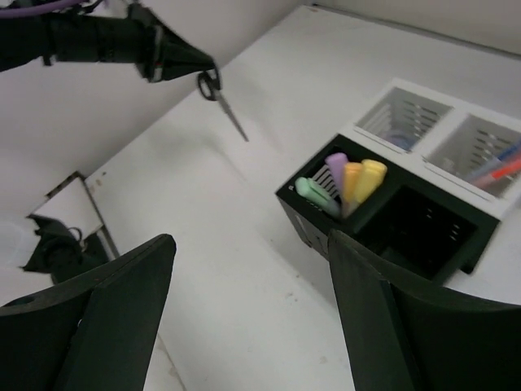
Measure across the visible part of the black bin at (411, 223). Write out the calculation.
True span ≈ 23.3 cm
Opposite edges: (293, 174), (471, 271)
Apparent span = sqrt((471 - 293)^2 + (271 - 174)^2) = 203 px
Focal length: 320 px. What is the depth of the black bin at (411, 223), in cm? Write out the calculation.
Depth = focal length * true span / apparent span = 320 * 23.3 / 203 = 36.7 cm
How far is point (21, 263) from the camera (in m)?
0.429
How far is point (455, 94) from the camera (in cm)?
51.2
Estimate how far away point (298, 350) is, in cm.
39.2
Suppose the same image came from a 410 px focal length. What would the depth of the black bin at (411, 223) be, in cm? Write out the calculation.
Depth = focal length * true span / apparent span = 410 * 23.3 / 203 = 47.1 cm
